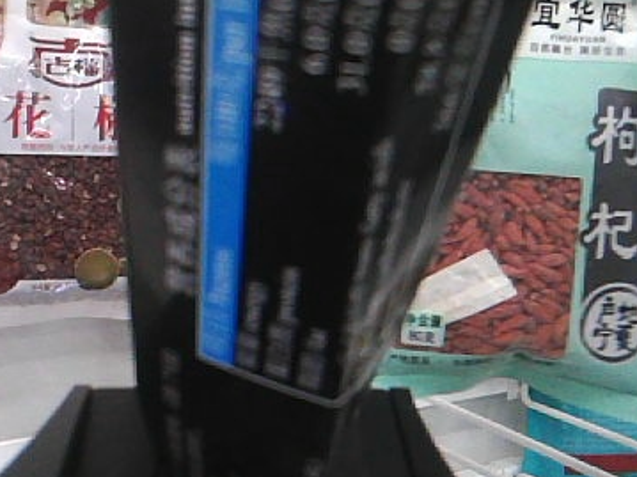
The 3D distance between pixel 146,93 and pixel 366,227 comes to 2 centimeters.
Pixel 586,36 lies at roughly 35 centimeters from the camera.
Straight-line distance, pixel 137,351 to pixel 487,220: 27 centimeters.
